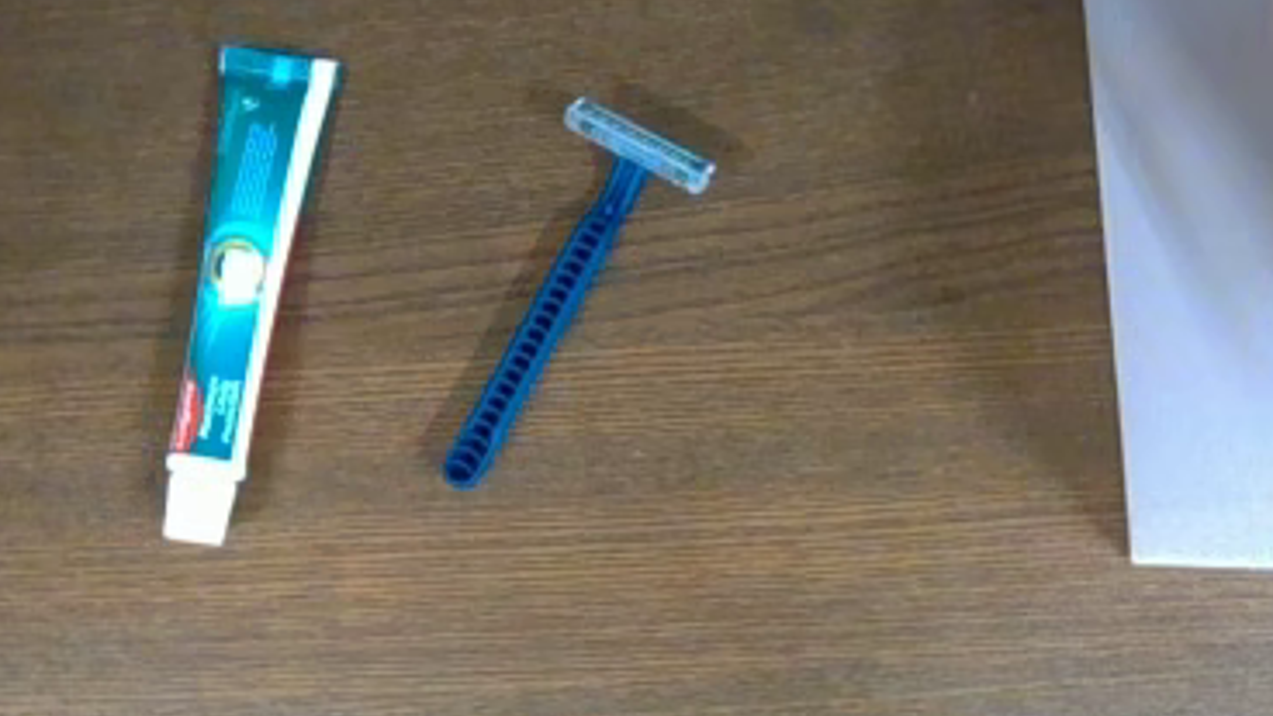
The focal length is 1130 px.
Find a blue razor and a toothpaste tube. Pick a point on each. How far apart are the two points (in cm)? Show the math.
Blue razor: at (648, 157), depth ≈ 31.7 cm
Toothpaste tube: at (281, 88), depth ≈ 32.8 cm
Offset across the image ≈ 10.9 cm
Depth offset = 32.8 - 31.7 = 1.1 cm
Total distance = sqrt(offset across the image^2 + depth offset^2) = sqrt(10.9^2 + 1.1^2) = 11.0 cm
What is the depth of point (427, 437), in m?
0.32
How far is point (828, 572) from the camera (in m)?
0.32
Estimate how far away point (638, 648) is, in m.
0.32
